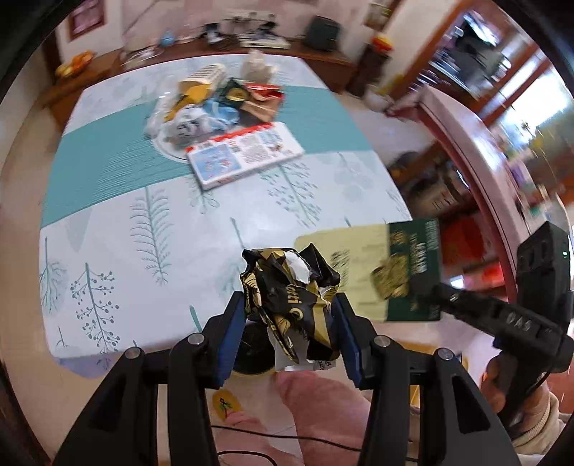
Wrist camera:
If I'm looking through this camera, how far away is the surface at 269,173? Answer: 0.31 metres
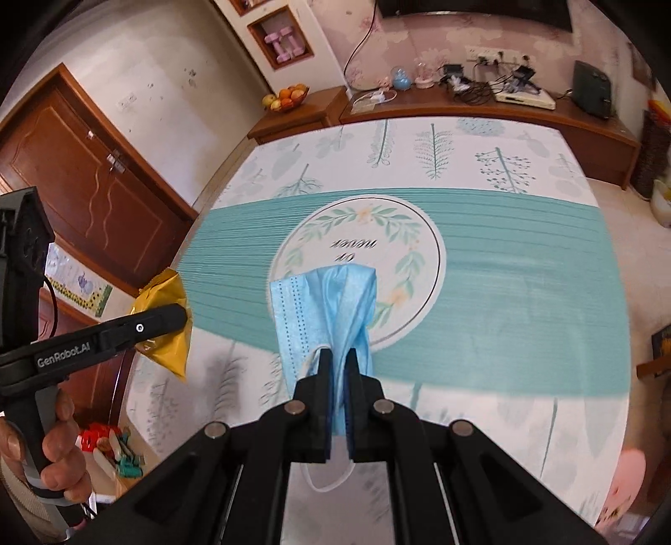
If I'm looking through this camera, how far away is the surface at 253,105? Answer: 2.32 metres
